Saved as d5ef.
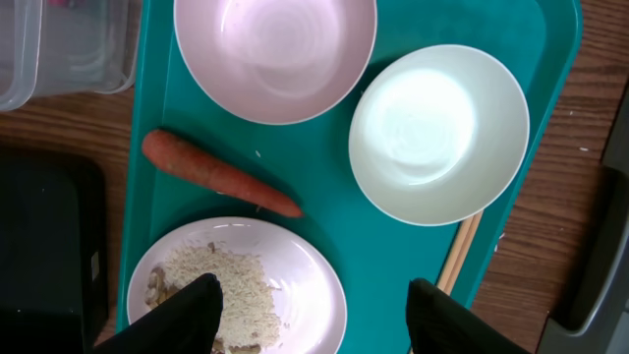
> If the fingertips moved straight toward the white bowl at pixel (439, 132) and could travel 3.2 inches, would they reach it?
No
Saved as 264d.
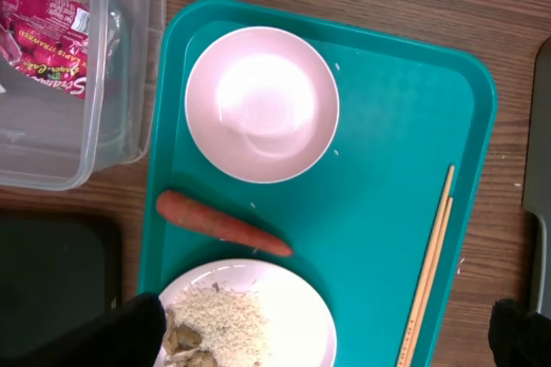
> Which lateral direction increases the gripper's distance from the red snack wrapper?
Right
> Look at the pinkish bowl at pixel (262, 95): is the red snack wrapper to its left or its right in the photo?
Left
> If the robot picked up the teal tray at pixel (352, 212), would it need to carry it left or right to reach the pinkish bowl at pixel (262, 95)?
Left
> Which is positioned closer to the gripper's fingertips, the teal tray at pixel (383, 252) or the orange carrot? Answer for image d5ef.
The orange carrot
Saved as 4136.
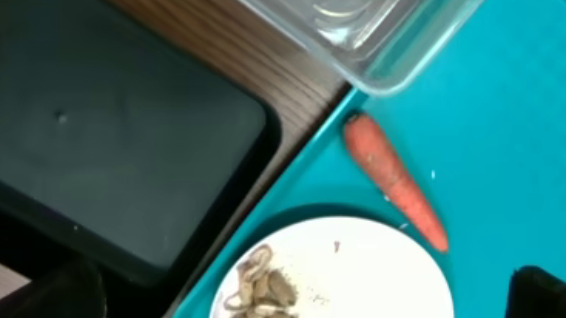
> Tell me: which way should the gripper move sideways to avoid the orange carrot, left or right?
Left
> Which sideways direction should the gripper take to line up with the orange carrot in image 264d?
Left
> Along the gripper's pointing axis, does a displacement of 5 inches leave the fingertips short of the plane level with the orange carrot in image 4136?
Yes
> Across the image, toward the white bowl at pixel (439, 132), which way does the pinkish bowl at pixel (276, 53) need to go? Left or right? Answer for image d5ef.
Right
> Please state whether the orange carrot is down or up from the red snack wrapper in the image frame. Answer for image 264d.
Down
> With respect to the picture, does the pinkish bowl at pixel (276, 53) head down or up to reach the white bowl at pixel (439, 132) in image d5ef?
Down
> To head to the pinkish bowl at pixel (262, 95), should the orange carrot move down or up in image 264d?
Up
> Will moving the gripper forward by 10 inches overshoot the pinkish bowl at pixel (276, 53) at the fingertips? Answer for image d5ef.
Yes
